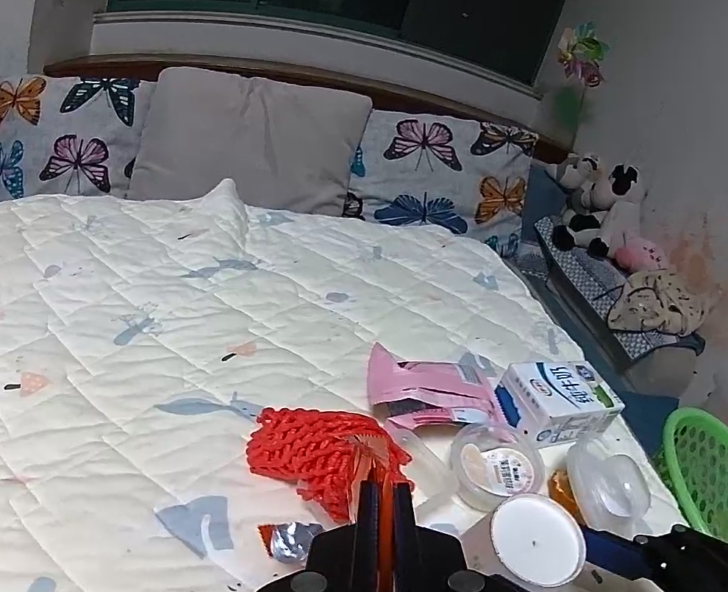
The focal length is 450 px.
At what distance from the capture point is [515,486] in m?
0.27

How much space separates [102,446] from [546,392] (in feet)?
1.10

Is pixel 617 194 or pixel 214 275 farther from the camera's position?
pixel 617 194

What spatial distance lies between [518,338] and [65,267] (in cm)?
50.5

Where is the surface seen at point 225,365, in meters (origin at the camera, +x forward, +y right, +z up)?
(0.343, -0.110, -0.052)

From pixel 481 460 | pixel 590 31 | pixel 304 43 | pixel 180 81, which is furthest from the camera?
pixel 304 43

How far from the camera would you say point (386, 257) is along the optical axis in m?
0.58

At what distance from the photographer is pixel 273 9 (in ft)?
5.63

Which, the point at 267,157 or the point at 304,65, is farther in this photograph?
the point at 304,65

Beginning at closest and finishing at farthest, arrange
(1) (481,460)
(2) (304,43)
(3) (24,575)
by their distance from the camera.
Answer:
(3) (24,575), (1) (481,460), (2) (304,43)

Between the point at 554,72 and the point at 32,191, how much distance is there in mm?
2129

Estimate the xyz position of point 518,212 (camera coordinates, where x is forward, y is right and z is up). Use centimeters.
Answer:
(136.5, 48.2, 27.9)

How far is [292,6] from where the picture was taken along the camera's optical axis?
5.686 ft

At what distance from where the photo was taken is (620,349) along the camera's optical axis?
42.42 inches

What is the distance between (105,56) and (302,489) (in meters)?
1.96

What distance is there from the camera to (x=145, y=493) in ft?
0.76

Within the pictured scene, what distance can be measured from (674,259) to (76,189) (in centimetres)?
171.9

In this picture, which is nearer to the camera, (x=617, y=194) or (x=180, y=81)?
(x=180, y=81)

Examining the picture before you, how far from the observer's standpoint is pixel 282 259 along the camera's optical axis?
505 mm

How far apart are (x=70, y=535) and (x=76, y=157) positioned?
1106 millimetres

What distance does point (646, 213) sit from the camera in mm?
1307

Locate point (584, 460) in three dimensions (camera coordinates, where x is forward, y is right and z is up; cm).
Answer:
(28.6, 16.1, -11.4)

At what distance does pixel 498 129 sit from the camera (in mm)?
1276
